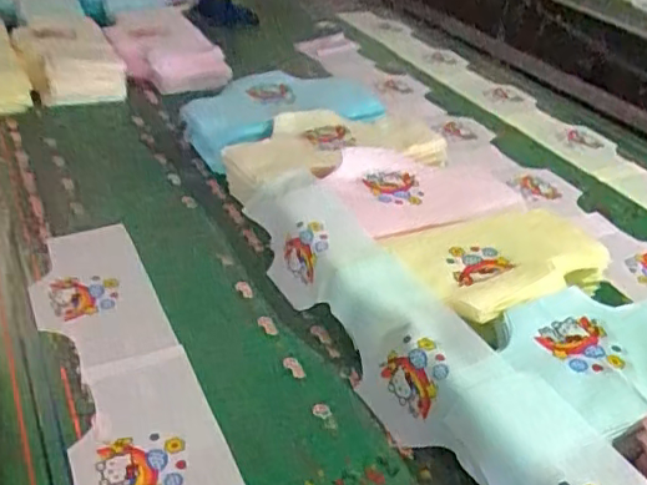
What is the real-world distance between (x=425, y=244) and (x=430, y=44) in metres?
1.008

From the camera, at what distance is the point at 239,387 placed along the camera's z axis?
0.716 meters

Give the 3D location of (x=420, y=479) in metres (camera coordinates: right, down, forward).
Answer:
(0.090, 0.219, 0.634)

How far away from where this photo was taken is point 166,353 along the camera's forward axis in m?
0.740

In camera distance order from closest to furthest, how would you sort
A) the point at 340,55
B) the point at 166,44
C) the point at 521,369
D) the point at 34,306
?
the point at 521,369 < the point at 34,306 < the point at 166,44 < the point at 340,55

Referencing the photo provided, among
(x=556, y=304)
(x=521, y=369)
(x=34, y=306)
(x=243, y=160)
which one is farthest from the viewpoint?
(x=243, y=160)

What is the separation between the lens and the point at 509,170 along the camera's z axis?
111.3 centimetres

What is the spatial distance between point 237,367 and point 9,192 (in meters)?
0.513

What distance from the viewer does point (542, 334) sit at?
0.709 metres

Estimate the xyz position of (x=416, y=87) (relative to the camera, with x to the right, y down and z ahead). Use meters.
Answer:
(0.189, -0.312, 1.403)

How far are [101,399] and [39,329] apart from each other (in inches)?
6.09

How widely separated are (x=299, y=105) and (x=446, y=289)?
1.678 feet

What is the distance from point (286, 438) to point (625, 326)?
37.4 cm

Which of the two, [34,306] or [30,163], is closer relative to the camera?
[34,306]

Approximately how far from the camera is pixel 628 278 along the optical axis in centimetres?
90.9

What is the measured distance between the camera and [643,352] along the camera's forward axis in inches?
27.47

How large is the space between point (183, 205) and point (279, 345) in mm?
366

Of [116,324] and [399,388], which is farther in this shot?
[116,324]

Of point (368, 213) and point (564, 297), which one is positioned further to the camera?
point (368, 213)

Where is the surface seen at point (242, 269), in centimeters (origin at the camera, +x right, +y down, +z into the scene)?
(-10.3, 3.5, 88.6)

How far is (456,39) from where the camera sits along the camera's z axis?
1.747m

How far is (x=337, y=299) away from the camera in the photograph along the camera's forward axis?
79.0 cm

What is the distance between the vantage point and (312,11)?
6.264 feet
